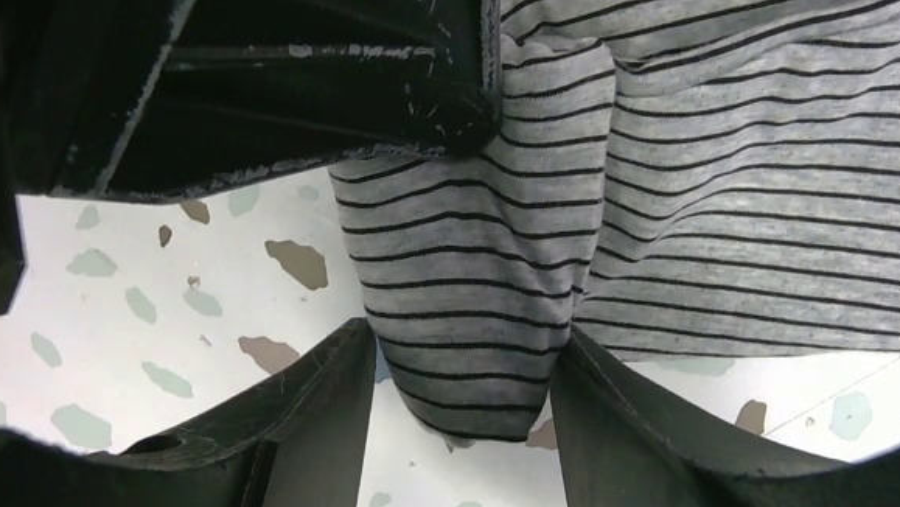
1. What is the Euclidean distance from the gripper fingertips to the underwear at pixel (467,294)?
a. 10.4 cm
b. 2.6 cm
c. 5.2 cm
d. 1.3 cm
b
